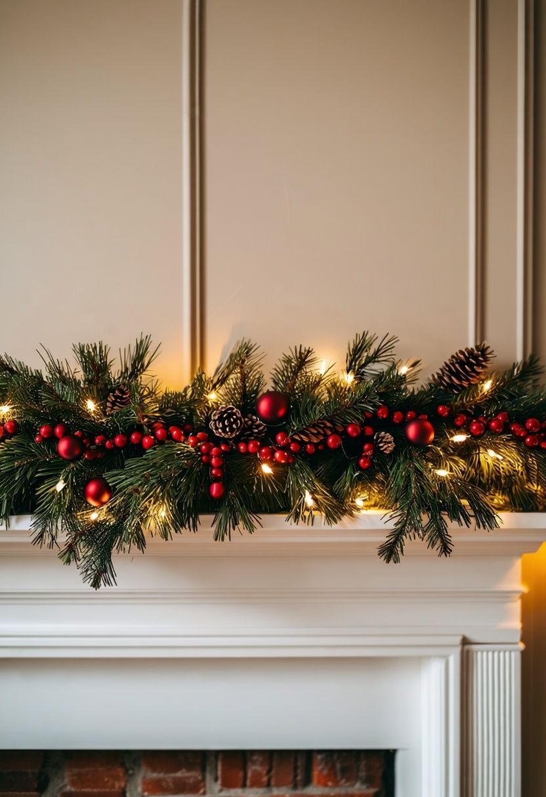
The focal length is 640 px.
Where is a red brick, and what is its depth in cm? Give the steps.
Position in the image: (173, 762)
Opposite edges: (141, 759), (202, 763)
Span in the image = sqrt((202 - 141)^2 + (763 - 759)^2) = 61 px
Physical span: about 18.5 cm
Distance = focal length * physical span / span in the image = 640 * 18.5 / 61 = 194.1 cm
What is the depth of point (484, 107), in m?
1.919
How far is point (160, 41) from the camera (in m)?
1.895
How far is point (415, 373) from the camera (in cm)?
182.6
